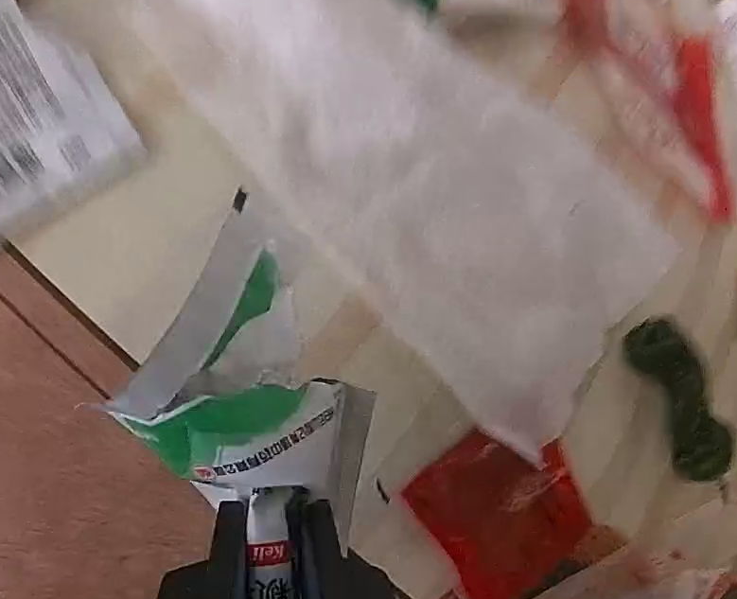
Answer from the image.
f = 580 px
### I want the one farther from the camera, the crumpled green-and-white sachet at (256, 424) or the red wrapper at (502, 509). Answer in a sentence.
For the crumpled green-and-white sachet at (256, 424) versus the red wrapper at (502, 509), the deeper object is the red wrapper.

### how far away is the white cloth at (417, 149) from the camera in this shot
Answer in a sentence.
Looking through the camera, the white cloth at (417, 149) is about 22.6 cm away.

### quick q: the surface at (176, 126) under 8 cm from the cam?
no

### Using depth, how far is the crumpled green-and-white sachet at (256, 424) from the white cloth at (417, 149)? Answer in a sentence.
The estimated distance from the white cloth at (417, 149) to the crumpled green-and-white sachet at (256, 424) is 14.8 cm.

